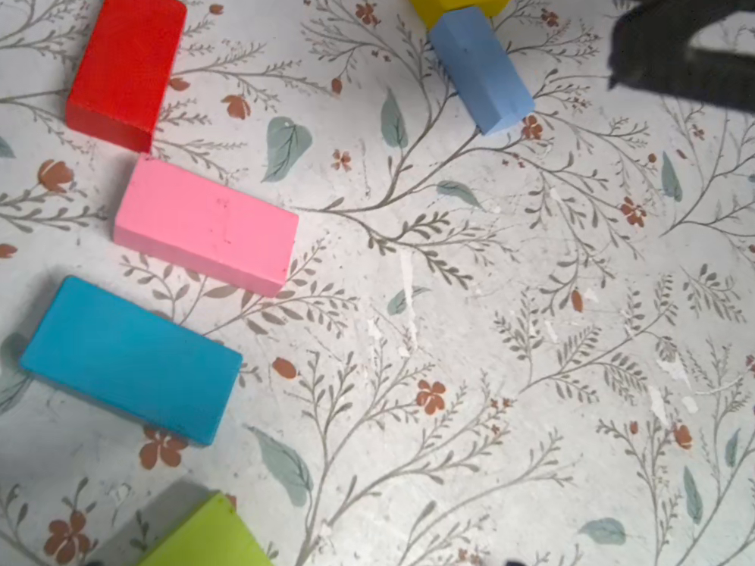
Euclidean the red block at 114,106–the pink block at 184,220	4.5 cm
true length of the pink block at 184,220	5.9 cm
the pink block at 184,220 grip opening	3.0 cm
